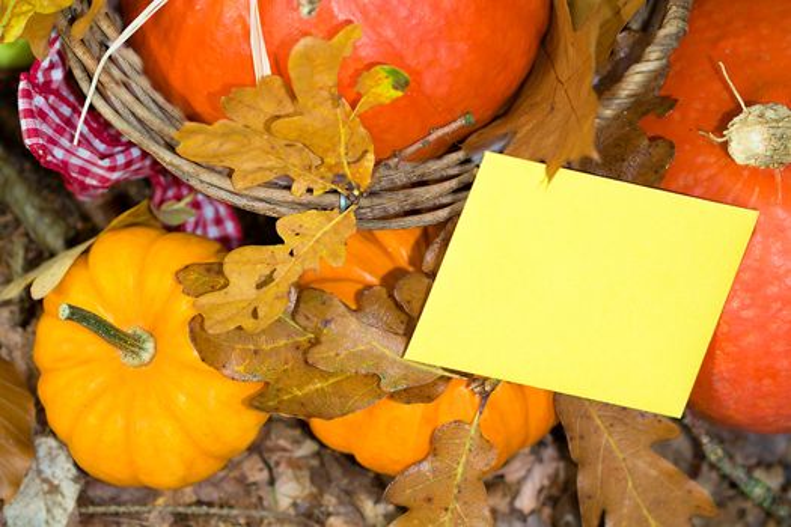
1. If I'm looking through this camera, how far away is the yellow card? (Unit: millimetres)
I'd estimate 603 millimetres.
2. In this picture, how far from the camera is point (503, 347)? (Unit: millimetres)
614 millimetres, roughly.
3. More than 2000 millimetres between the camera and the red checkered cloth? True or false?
False
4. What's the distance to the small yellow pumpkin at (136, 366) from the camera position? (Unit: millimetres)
Roughly 678 millimetres.
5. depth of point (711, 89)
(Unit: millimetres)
648 millimetres from the camera.
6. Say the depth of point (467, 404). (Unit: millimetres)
Somewhere near 672 millimetres.
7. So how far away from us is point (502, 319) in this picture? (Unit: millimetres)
Looks like 608 millimetres.
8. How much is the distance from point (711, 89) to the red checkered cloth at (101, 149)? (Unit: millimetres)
They're about 273 millimetres apart.
